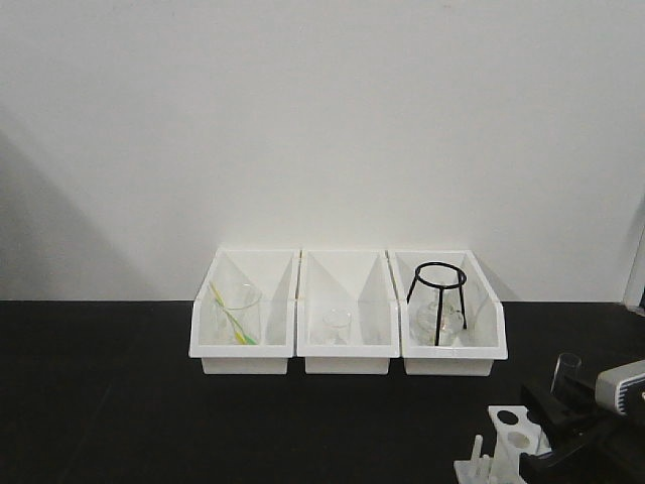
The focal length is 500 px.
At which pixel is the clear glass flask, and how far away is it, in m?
(425, 305), 0.947 m
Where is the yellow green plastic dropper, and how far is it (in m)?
(241, 334), 0.846 m
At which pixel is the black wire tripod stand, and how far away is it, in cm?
(439, 275), 92.0 cm
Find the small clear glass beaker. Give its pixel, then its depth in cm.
(336, 322), 88.4 cm
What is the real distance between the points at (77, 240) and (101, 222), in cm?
6.2
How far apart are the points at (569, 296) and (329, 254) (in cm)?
47.6
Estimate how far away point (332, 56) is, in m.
0.783
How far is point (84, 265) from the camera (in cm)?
94.2
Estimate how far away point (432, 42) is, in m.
0.776
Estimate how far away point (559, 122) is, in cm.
82.6
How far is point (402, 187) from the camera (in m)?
0.869
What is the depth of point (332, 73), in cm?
79.3
